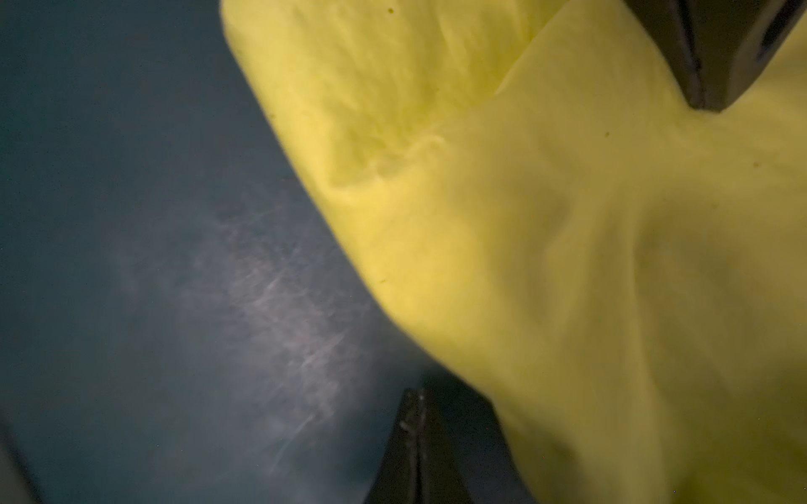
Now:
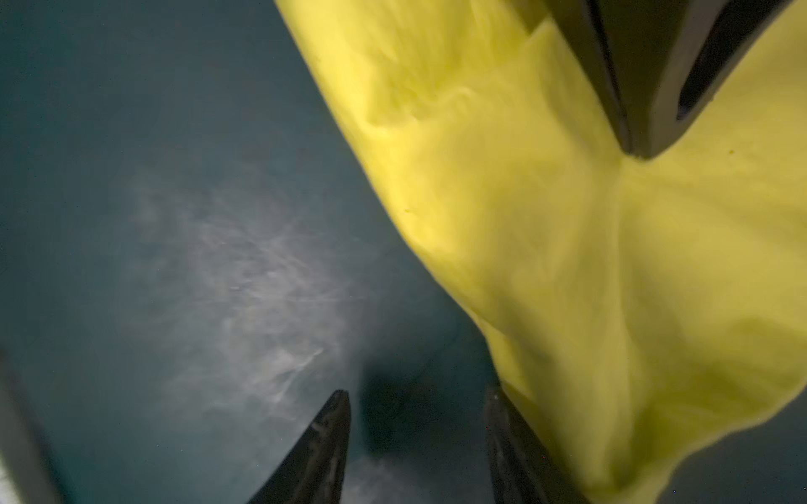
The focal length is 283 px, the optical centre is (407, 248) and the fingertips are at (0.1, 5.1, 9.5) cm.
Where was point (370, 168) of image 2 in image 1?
[339, 235]
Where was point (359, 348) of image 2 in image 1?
[353, 411]
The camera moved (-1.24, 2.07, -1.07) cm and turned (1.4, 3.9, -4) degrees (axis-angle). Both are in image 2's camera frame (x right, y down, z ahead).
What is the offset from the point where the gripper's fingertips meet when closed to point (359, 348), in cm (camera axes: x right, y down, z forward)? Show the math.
Same point in image 1: (353, 411)
Lens distortion: small
With the camera's turn undone = (353, 411) rotated by (-1.4, -3.9, 4) degrees = (320, 418)
Shift in y = 418 - 348 = 70 px
Pixels from centre = 418 - 248 = 170 px
Depth = (focal length × move down - pixels from centre × move ahead) / shift = (283 × 2.07 - 170 × (-1.07)) / 70 = (585.81 - (-181.9)) / 70 = 767.71 / 70 = 11.0 cm
Right of the camera ≈ -1.9 cm
Down from the camera ≈ 3.6 cm
From the fingertips = (right, down, depth) - fingertips = (-1.9, 3.6, 11.0) - (0.1, 5.1, 9.5) = (-2.0, -1.5, 1.5) cm
Between the fingers? no
